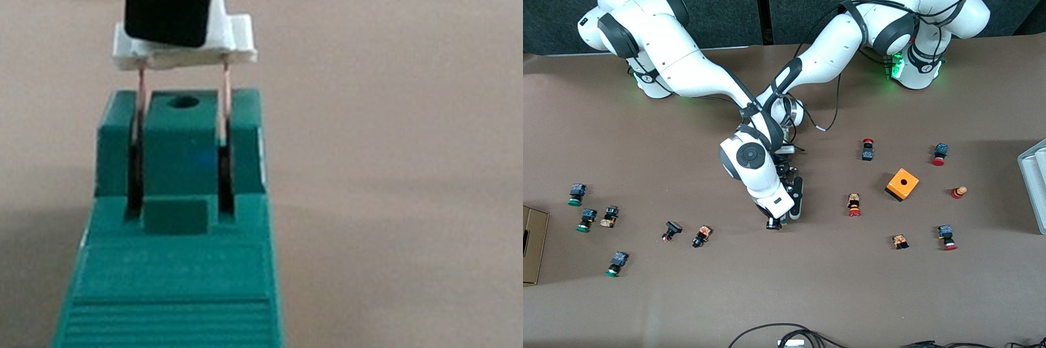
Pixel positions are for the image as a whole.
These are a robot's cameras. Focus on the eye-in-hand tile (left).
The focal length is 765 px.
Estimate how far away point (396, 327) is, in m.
0.187
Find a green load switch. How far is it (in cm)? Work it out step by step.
Pixel: (166, 325)
Opposite edges: (63, 304), (279, 296)
Size in the image = √((279 − 63)² + (304 − 296)²) = 216 px
Real size ≈ 4.2 cm
Depth = focal length × real size ÷ size in the image = 765 × 4.2 ÷ 216 = 14.9 cm
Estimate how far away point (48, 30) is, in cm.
43.7
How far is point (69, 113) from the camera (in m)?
0.321
